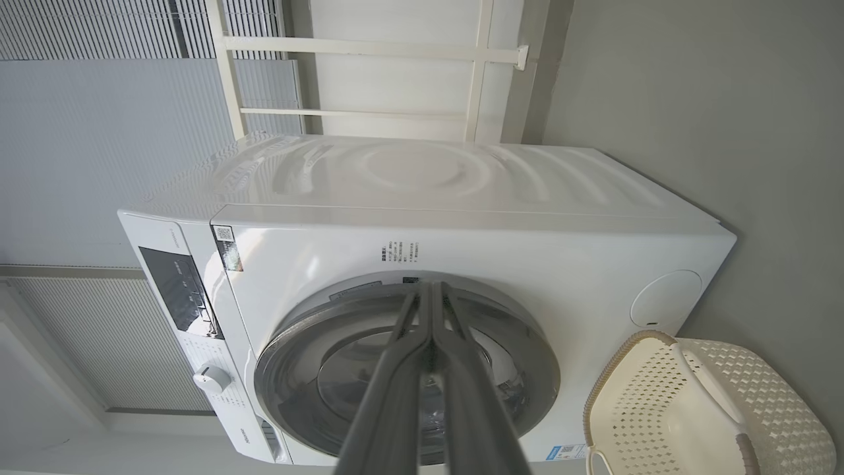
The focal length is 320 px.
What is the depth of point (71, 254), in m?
1.34
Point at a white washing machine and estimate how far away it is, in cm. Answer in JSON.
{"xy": [291, 236], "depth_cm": 38.2}
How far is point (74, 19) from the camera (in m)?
0.92
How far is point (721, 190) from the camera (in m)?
0.45
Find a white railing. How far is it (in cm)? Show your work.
Position in the image: (476, 53)
Opposite edges: (219, 70), (484, 70)
Size in the image = 484 - 219 = 265 px
Real size ~ 79.1 cm
Depth = focal length * real size / size in the image = 320 * 79.1 / 265 = 95.5 cm
